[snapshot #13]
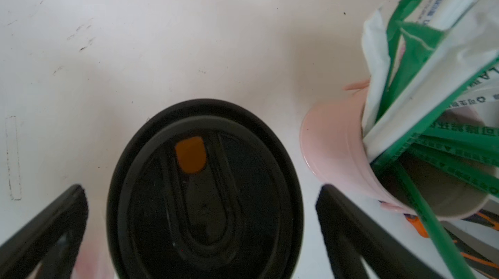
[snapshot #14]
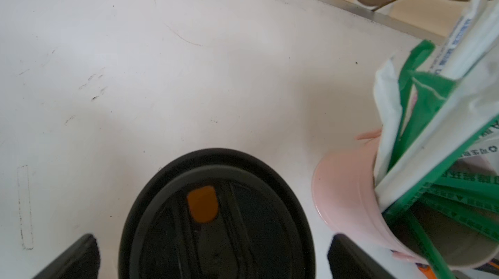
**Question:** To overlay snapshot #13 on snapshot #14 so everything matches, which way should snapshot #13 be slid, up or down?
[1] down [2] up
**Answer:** 1

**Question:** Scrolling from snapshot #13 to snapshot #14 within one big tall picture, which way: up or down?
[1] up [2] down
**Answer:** 1

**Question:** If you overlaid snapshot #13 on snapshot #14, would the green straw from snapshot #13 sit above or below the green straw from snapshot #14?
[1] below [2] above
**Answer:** 2

